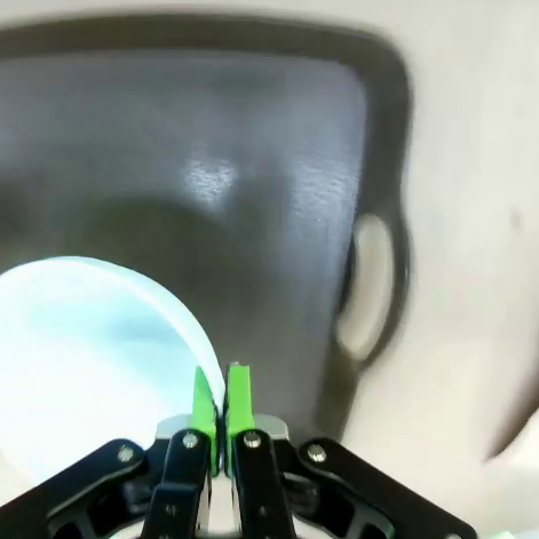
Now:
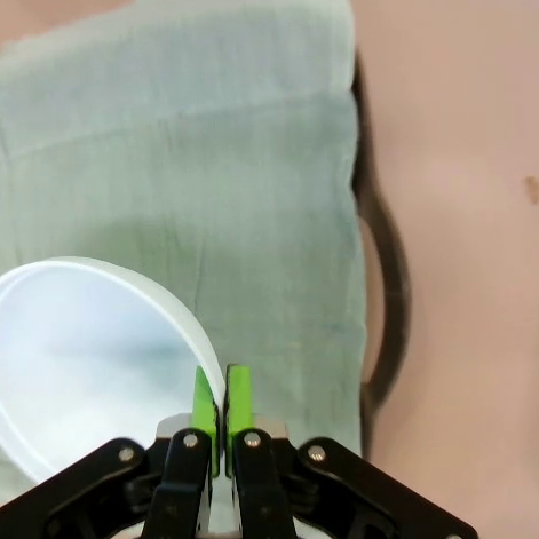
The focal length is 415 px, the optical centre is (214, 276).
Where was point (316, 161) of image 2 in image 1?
[347, 164]
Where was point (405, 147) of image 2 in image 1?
[421, 165]
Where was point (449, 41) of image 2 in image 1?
[475, 82]
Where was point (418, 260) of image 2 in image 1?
[412, 260]
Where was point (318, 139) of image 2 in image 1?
[354, 145]
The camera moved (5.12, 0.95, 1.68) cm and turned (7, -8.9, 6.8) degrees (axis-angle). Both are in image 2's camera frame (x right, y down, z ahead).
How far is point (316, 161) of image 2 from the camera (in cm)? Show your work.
Match in image 1: (347, 164)
Lens distortion: too large to triangulate
Depth ≈ 19.3 cm
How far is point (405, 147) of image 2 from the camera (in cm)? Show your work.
Match in image 1: (421, 165)
Lens distortion: too large to triangulate
Depth ≈ 18.7 cm
